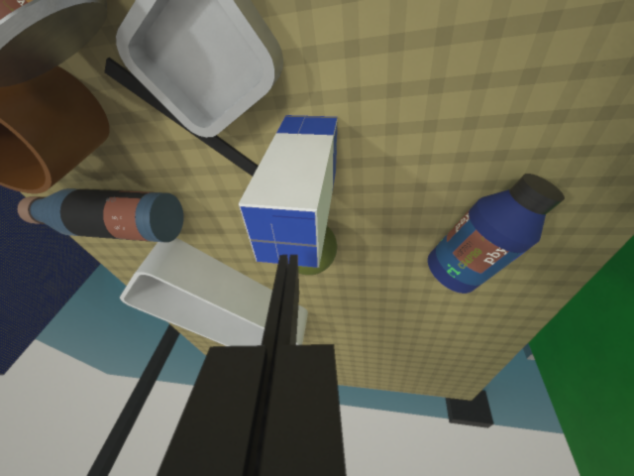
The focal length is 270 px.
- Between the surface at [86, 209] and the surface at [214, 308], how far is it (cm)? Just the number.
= 24.2
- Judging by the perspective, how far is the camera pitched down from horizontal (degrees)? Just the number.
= 43
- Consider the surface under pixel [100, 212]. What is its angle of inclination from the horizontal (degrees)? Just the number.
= 47
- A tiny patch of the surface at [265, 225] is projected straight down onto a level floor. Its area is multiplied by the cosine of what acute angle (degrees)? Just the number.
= 0
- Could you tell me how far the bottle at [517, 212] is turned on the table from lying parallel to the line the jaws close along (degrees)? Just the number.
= 76
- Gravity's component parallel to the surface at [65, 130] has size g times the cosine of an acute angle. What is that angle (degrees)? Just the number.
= 3
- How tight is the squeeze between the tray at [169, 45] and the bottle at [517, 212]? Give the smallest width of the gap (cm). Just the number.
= 17.8
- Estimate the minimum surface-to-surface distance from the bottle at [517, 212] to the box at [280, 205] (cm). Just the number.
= 11.5
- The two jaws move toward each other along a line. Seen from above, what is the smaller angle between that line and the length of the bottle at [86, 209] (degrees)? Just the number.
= 3
